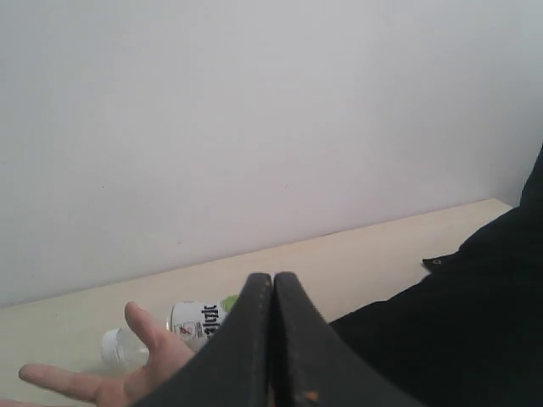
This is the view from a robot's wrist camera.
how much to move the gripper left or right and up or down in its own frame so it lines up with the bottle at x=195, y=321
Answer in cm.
Move 7.6 cm left and 20.8 cm down.

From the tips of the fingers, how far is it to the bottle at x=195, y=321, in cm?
Distance is 34.0 cm.

